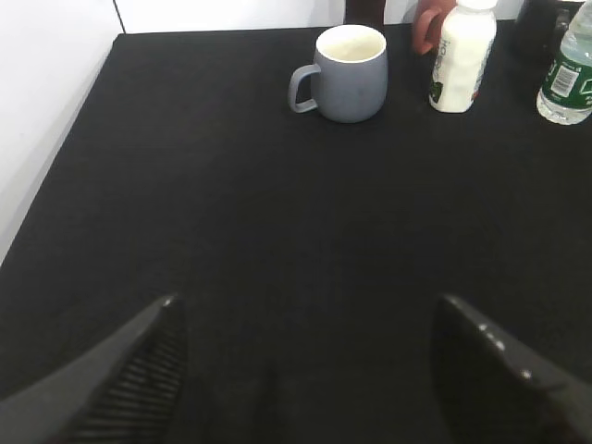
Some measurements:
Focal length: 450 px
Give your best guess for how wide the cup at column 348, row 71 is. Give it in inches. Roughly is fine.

Close to 3 in.

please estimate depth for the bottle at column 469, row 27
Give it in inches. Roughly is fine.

About 19 in from the camera.

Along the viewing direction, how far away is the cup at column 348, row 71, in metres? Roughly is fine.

It's about 0.48 m away.

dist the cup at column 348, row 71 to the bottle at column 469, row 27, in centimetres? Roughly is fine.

It's about 13 cm.

